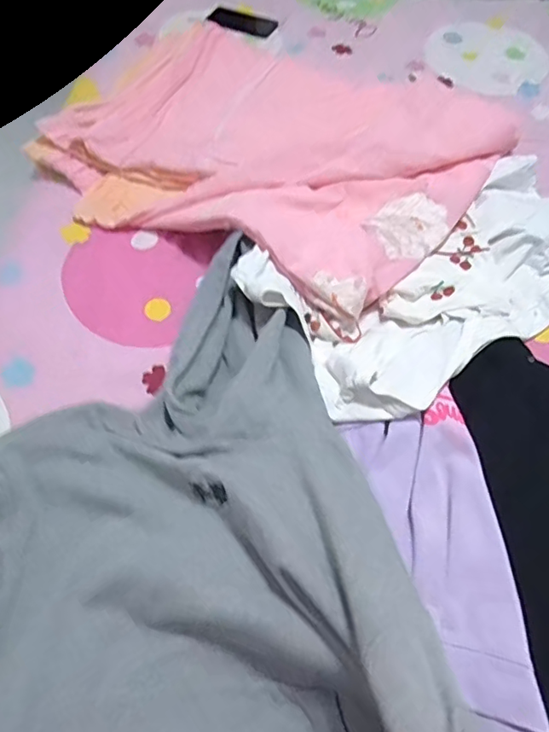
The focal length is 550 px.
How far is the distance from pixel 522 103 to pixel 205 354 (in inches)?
34.81

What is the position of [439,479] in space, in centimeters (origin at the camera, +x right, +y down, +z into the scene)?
(20.0, 13.8, 66.3)

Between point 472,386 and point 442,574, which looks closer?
point 442,574

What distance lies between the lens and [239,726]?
569mm

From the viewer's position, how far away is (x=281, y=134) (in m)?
0.944

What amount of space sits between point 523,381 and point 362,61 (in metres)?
0.865

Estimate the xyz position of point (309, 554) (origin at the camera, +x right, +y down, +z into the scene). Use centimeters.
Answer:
(3.3, 17.8, 51.8)

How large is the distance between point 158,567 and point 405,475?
308 millimetres

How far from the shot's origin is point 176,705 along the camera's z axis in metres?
0.580

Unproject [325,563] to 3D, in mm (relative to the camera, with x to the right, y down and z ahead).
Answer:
(47, 183, 510)

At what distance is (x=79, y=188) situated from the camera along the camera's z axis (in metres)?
0.961

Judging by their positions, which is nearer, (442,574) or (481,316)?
(442,574)

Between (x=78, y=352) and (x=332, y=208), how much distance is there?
1.513 feet

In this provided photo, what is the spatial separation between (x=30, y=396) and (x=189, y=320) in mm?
244

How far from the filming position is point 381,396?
678mm

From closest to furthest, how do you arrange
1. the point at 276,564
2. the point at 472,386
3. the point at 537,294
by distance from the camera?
the point at 276,564
the point at 472,386
the point at 537,294

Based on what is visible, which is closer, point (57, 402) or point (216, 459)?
point (216, 459)

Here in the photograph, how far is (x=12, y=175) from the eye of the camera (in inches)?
74.96

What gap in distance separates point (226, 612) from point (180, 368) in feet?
1.061

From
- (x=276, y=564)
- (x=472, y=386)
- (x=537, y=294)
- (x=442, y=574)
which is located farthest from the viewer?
(x=537, y=294)

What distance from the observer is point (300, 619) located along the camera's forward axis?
0.519 metres

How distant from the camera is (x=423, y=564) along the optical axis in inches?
24.73

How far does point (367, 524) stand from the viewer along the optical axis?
50.8 centimetres
